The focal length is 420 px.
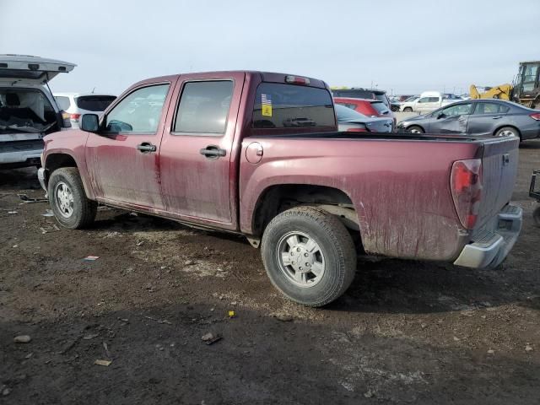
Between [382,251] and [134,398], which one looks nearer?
[134,398]

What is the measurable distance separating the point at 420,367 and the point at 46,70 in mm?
7699

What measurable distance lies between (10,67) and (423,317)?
7268 millimetres

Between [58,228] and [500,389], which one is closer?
[500,389]

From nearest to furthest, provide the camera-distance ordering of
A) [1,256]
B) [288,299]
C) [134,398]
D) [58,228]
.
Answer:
[134,398] → [288,299] → [1,256] → [58,228]

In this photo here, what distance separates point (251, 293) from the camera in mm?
3744

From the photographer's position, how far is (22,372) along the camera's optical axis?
262cm

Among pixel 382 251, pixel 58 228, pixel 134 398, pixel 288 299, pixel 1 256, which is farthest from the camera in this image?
pixel 58 228

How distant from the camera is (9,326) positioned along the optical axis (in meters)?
3.14

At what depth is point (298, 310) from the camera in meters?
3.47

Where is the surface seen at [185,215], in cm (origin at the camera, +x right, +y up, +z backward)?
(-83, -13, -417)

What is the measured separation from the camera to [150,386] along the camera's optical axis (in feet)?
8.21

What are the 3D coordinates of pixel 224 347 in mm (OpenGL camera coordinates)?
(-312, -999, -2926)

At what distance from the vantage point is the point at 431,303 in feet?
11.8

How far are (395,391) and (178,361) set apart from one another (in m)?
1.36

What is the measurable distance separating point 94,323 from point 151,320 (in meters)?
0.42

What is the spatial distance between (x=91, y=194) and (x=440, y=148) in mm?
3999

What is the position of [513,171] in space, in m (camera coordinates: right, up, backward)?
(2.04, 0.26, -3.55)

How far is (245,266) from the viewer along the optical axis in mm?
4340

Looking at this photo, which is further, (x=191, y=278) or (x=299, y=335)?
(x=191, y=278)

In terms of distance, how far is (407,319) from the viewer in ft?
11.0

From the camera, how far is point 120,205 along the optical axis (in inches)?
189

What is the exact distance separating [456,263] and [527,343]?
801 millimetres
